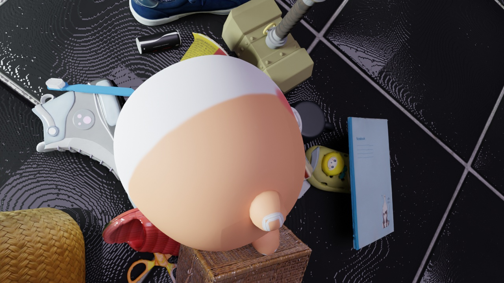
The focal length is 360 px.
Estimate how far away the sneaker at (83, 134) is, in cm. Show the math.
Opposite edges: (110, 79), (110, 172)
Physical size parallel to the image plane: about 15.8 cm
Size in the image = 172 - 79 = 93 px
Depth = focal length * physical size / size in the image = 360 * 15.8 / 93 = 61.2 cm
